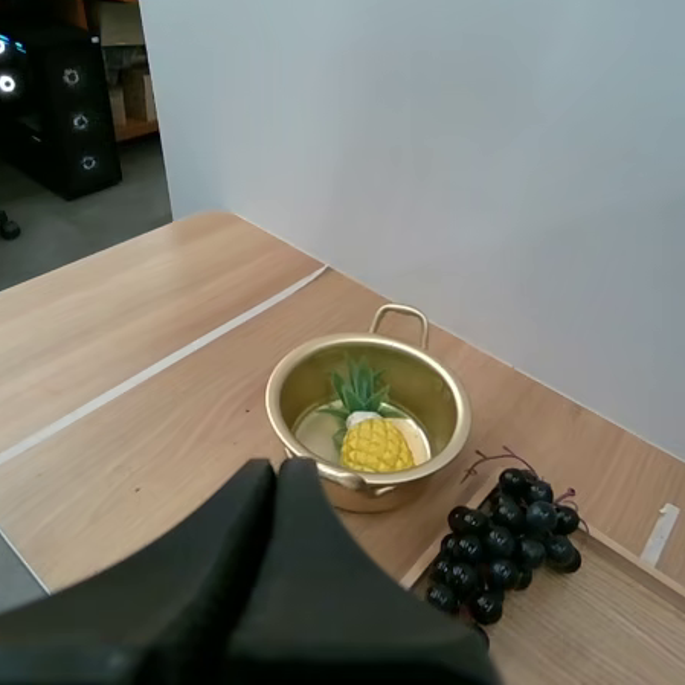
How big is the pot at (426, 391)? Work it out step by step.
True size ≈ 15.7 cm
Edge pixels: (332, 336), (413, 497)
Apparent size = √((413 − 332)² + (497 − 336)²) = 180 px
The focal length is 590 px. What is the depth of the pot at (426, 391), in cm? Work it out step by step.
Distance = focal length × true size / apparent size = 590 × 15.7 / 180 = 51.5 cm
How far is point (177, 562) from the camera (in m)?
0.071
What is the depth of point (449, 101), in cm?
53.8
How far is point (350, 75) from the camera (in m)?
0.596
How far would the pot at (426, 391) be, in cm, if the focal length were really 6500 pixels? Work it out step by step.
Distance = focal length × true size / apparent size = 6500 × 15.7 / 180 = 566.9 cm
